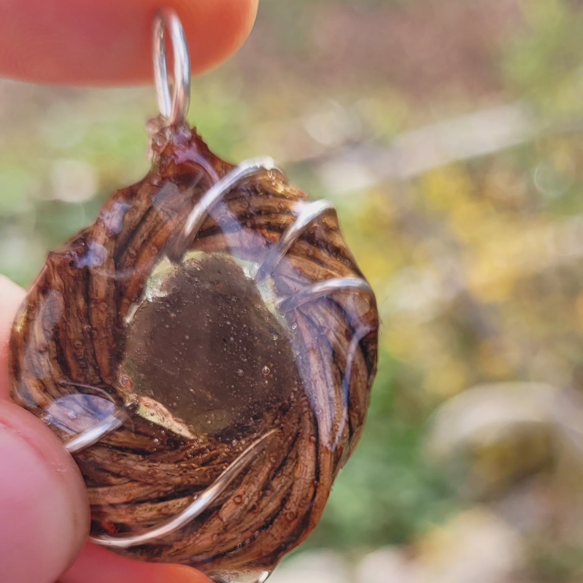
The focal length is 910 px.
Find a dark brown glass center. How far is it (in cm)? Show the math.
Location: (211, 348)
Edge pixels: (164, 279), (260, 418)
Apparent span = √((260 − 164)² + (418 − 279)²) = 169 px
Actual span ≈ 1.2 cm
Depth = focal length × actual span / apparent span = 910 × 1.2 / 169 = 6.5 cm
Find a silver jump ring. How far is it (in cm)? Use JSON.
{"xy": [182, 67], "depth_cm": 6.8}
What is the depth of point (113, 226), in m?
0.063
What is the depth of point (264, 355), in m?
0.063
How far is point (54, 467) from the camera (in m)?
0.064
